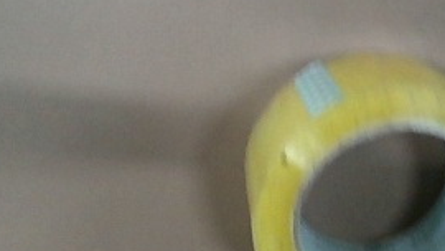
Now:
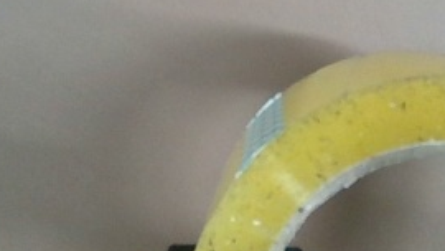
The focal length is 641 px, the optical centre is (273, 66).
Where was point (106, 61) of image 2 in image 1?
out of view
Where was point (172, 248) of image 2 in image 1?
on the gripper
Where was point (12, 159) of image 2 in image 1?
out of view
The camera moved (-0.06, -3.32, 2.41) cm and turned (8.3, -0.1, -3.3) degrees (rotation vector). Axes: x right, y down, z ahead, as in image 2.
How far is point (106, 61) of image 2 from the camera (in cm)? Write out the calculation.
Match in image 1: out of view, so can't triangulate
Estimated depth ~ 23.1 cm
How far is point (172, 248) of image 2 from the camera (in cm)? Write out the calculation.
Match in image 1: it moves with the camera, so can't triangulate
Estimated depth ~ 16.1 cm
